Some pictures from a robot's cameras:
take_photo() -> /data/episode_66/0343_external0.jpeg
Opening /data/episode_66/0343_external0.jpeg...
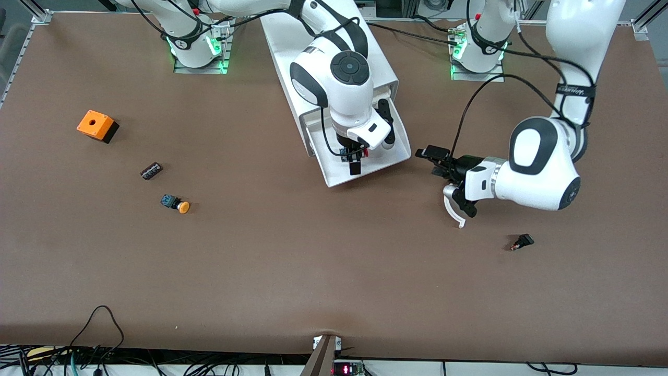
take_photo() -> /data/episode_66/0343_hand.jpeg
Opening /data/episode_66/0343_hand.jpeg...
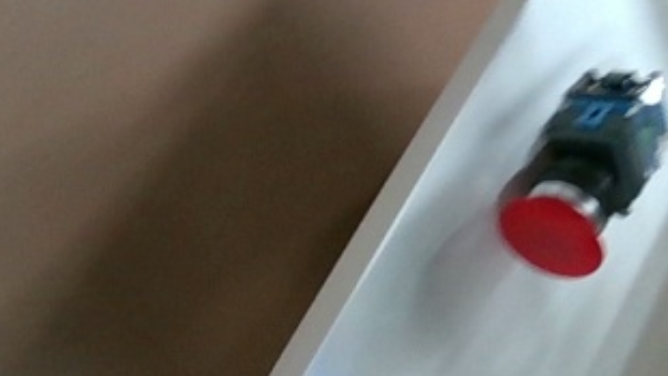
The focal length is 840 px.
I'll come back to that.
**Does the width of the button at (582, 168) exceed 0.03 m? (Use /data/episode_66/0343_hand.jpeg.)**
Yes.

